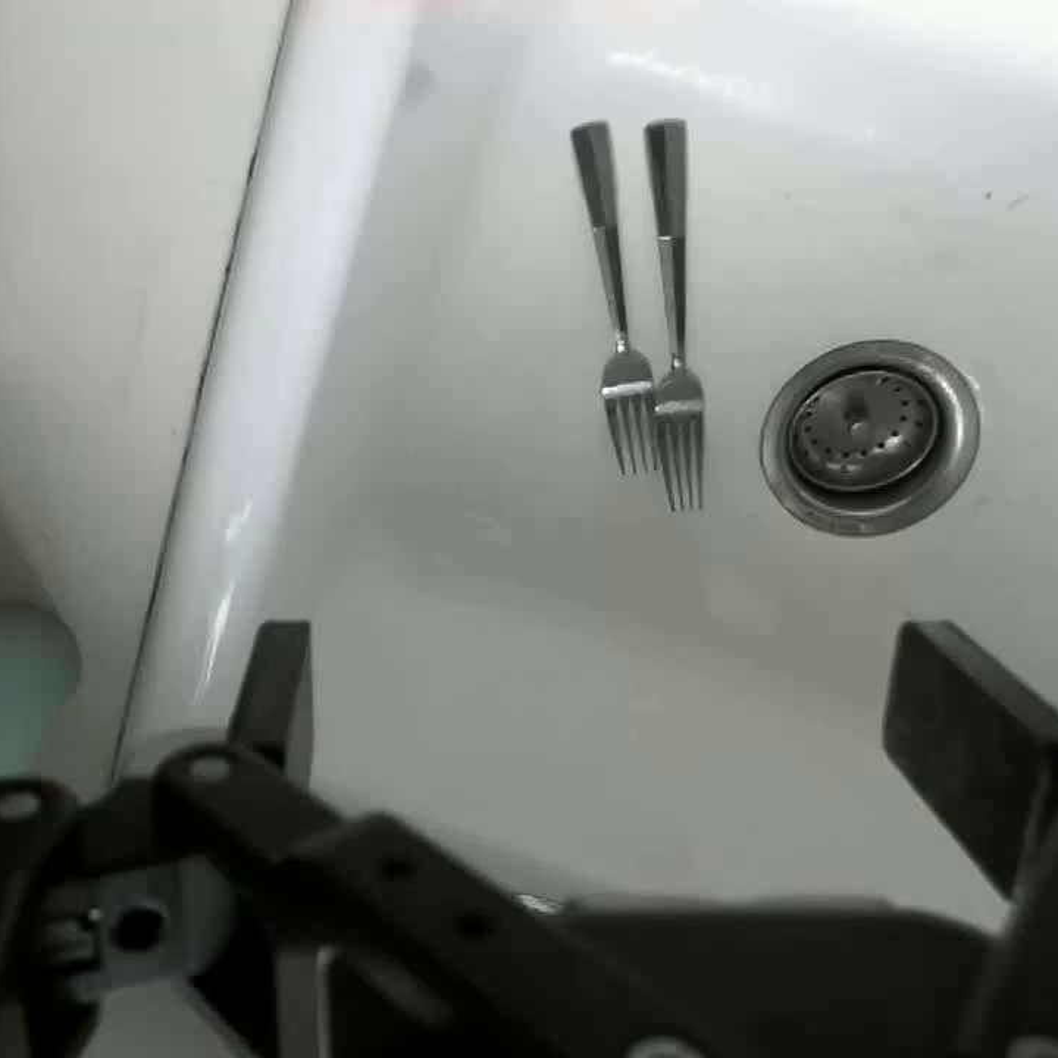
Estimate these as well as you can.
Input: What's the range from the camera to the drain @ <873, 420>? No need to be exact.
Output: Roughly 60 centimetres.
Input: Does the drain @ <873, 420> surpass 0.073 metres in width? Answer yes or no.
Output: Yes.
